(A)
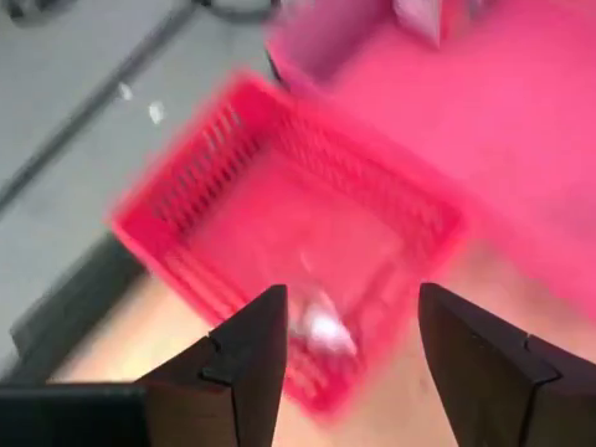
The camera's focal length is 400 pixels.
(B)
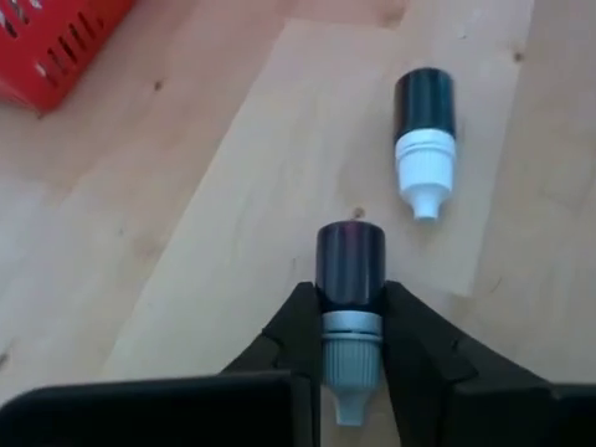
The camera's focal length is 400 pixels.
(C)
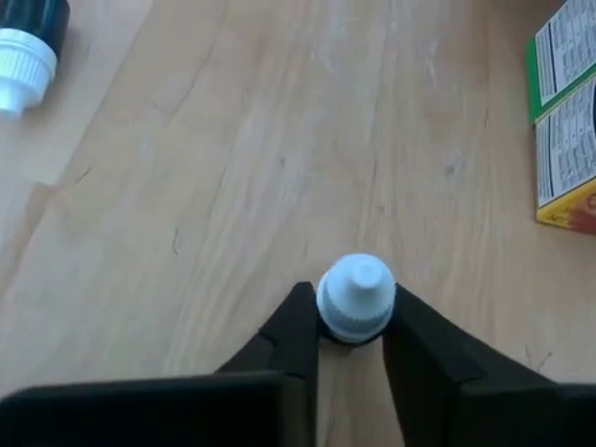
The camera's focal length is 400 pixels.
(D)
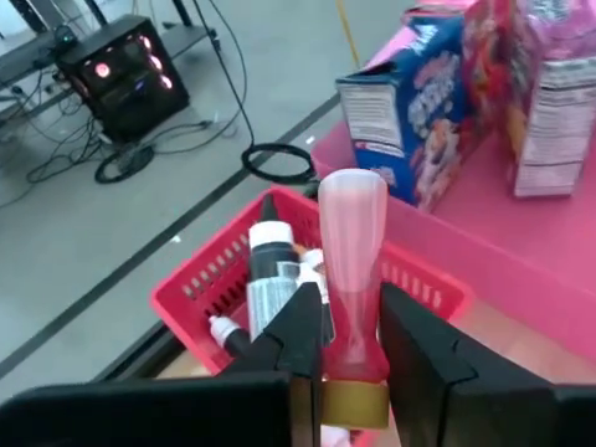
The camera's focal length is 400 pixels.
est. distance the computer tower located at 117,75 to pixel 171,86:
292 mm
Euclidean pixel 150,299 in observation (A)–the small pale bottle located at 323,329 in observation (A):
116 mm
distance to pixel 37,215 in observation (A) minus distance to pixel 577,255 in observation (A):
1148 mm
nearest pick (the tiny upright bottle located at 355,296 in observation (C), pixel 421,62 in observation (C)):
the tiny upright bottle located at 355,296 in observation (C)
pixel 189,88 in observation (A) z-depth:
1378 mm
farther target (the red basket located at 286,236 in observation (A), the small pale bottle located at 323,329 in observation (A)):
the red basket
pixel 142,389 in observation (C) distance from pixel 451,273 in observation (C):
113 mm
